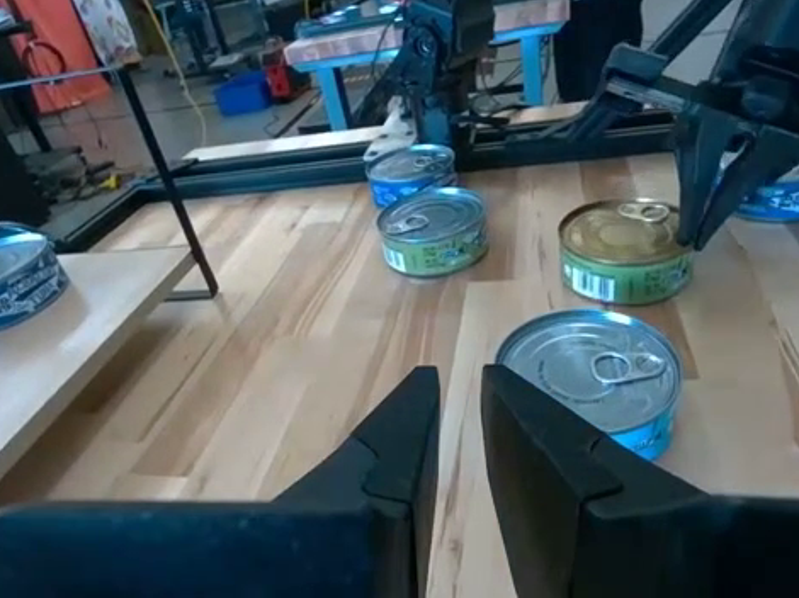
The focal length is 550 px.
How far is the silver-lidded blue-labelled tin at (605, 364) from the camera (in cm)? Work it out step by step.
Actual size ≈ 8.3 cm
Edges: (534, 318), (675, 410)
Size in pixels = √((675 − 534)² + (410 − 318)²) = 168 px
Distance = focal length × actual size / size in pixels = 550 × 8.3 / 168 = 27.2 cm
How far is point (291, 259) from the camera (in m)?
0.476
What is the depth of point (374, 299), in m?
0.400
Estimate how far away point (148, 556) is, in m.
0.035
